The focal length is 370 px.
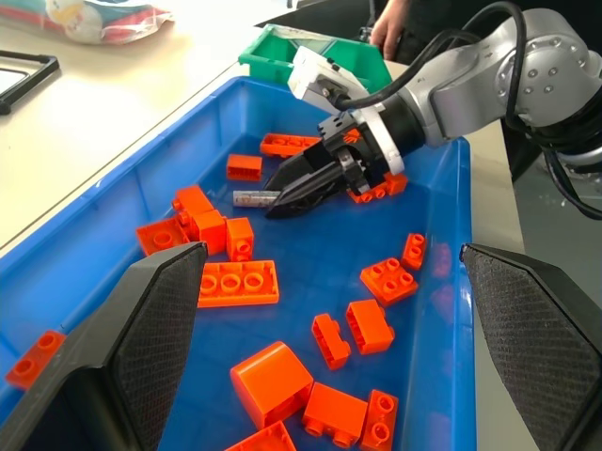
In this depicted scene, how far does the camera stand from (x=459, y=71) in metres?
0.238

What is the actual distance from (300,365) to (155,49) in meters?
0.513

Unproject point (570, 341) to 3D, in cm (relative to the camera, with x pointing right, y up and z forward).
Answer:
(4.6, -1.9, 6.2)

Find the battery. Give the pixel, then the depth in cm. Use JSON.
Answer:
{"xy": [252, 198], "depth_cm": 29.3}

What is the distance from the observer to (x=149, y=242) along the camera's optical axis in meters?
0.250

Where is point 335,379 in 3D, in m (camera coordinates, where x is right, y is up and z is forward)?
(0.020, -0.087, 0.213)

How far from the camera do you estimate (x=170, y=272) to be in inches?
3.08

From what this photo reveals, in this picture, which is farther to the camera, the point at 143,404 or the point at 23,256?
the point at 23,256

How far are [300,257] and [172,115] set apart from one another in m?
0.234

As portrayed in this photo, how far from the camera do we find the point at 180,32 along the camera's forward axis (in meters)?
0.577

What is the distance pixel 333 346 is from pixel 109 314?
6.54 inches

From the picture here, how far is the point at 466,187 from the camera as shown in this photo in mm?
273

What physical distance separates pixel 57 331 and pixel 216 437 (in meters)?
0.109

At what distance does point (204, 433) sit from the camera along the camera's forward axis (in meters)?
0.185

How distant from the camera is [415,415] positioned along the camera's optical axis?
0.626 ft

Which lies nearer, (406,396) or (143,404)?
(143,404)

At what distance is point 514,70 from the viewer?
214mm

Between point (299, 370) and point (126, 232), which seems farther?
point (126, 232)
